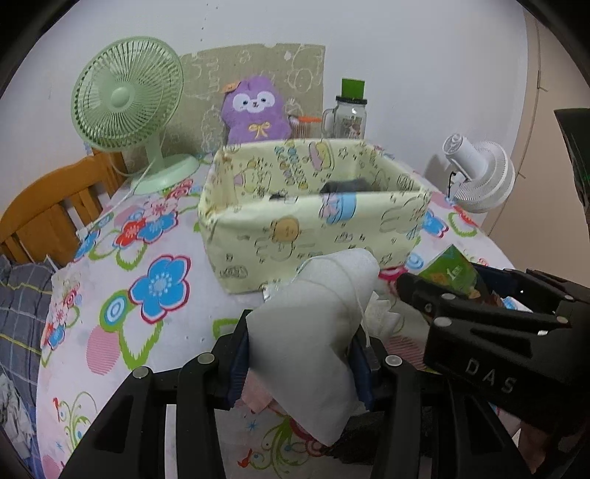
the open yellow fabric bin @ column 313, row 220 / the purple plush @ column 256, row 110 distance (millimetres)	378
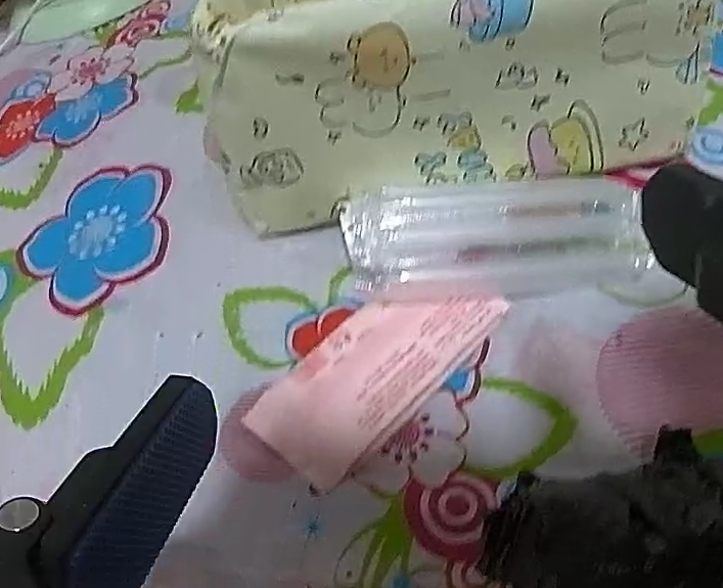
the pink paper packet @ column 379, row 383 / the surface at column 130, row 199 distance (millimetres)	168
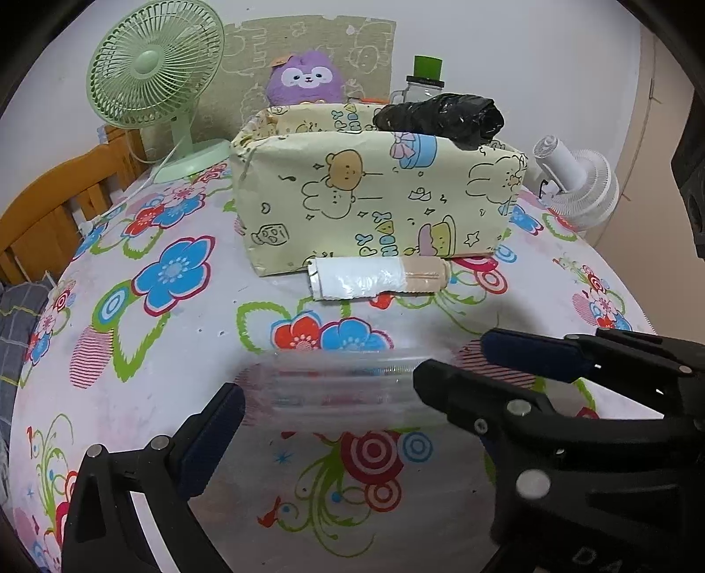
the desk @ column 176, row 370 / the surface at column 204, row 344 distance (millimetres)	25
